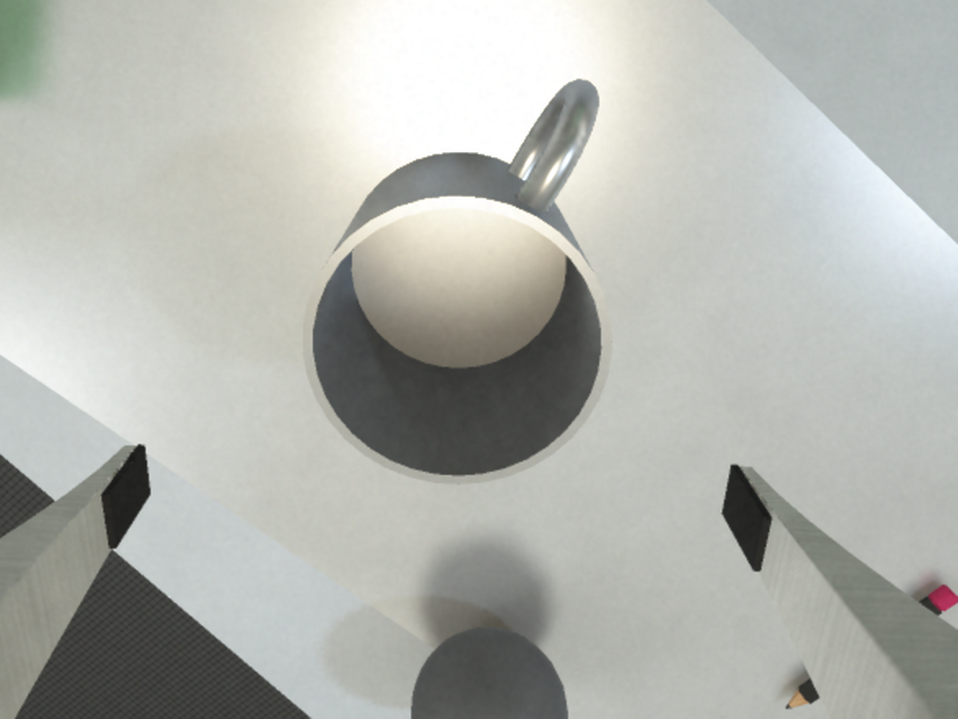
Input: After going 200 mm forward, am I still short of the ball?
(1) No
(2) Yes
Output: (1) No
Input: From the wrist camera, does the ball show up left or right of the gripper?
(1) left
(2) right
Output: (2) right
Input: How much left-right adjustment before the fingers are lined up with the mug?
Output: Right: 8 mm.
